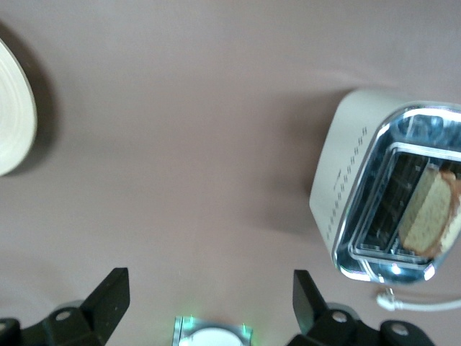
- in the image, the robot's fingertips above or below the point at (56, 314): above
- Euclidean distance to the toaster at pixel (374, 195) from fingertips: 263 millimetres
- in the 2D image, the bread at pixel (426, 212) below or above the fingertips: above
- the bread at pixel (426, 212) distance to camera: 341 millimetres
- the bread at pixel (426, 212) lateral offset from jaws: right by 253 millimetres
